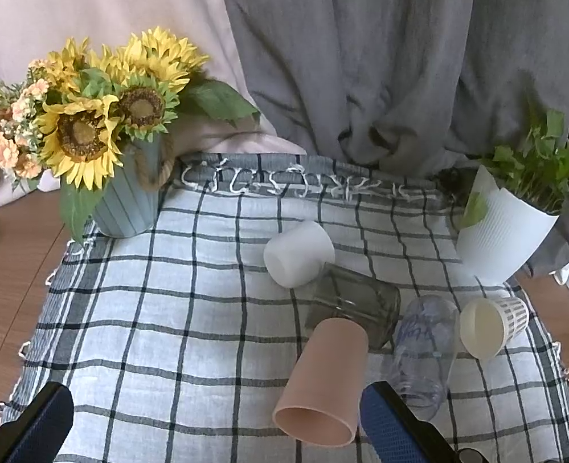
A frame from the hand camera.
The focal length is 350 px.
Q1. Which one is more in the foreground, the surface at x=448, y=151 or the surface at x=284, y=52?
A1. surface at x=284, y=52

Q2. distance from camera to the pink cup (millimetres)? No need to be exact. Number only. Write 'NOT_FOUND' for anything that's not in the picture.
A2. 266

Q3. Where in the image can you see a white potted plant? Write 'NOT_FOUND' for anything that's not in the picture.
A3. x=511, y=218

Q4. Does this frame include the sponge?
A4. no

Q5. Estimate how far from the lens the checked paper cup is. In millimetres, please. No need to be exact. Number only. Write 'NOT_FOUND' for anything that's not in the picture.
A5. 350

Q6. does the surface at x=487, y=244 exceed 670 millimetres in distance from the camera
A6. no

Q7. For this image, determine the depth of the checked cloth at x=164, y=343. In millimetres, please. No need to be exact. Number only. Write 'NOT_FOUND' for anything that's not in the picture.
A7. 341

